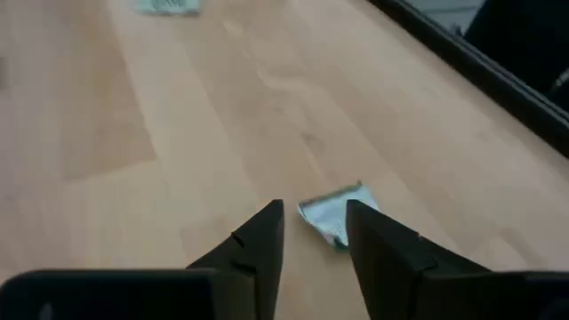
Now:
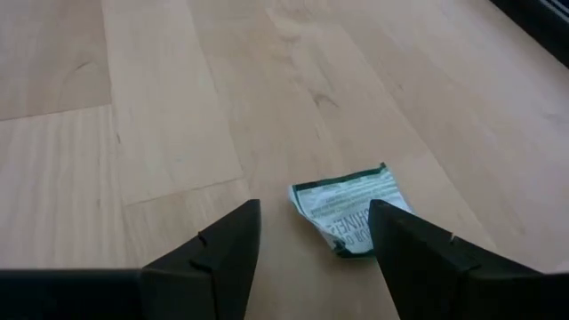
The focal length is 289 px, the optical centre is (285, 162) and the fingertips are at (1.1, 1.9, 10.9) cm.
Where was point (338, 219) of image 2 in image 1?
[333, 223]
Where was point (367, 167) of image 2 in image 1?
[348, 184]
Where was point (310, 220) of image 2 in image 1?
[314, 225]
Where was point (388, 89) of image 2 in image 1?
[358, 127]
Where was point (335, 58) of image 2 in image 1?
[315, 105]
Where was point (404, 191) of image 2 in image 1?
[377, 199]
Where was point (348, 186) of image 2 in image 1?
[337, 199]
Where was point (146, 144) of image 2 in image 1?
[185, 185]
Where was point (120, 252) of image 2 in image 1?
[184, 262]
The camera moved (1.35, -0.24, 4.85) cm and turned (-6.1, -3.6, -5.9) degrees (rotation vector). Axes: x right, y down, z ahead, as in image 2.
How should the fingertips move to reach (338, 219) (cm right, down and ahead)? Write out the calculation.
In image 1: (333, 223)
Lens distortion: small
With the camera's turn undone = (333, 223) rotated by (6.1, 3.6, 5.9) degrees = (346, 197)
Parallax in y = 197 − 219 = -22 px
Pixels from centre = 197 − 162 = 35 px
Depth = (focal length × move down − pixels from centre × move ahead) / parallax = (289 × (-0.24) − 35 × 4.85) / (-22) = (-69.36 − 169.75) / (-22) = -239.11 / (-22) = 10.9 cm
Right of the camera = (x − centre x) × depth / focal length = (338 − 285) × 10.9 / 289 = 2.0 cm
Down from the camera = (y − centre y) × depth / focal length = (219 − 162) × 10.9 / 289 = 2.1 cm
Offset = (right, down, depth) − fingertips = (2.0, 2.1, 10.9) − (1.1, 1.9, 10.9) = (0.9, 0.2, 0.0) cm
Between the fingers? yes
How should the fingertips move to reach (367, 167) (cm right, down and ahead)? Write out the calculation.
In image 1: (348, 184)
Lens distortion: small
With the camera's turn undone = (348, 184) rotated by (6.1, 3.6, 5.9) degrees = (366, 161)
Parallax in y = 161 − 167 = -6 px, too small to triangulate
Depth ≈ 14.1 cm
Right of the camera = (x − centre x) × depth / focal length = (367 − 285) × 14.1 / 289 = 4.0 cm
Down from the camera = (y − centre y) × depth / focal length = (167 − 162) × 14.1 / 289 = 0.2 cm
Offset = (right, down, depth) − fingertips = (4.0, 0.2, 14.1) − (1.1, 1.9, 10.9) = (2.9, -1.7, 3.2) cm
Between the fingers? no
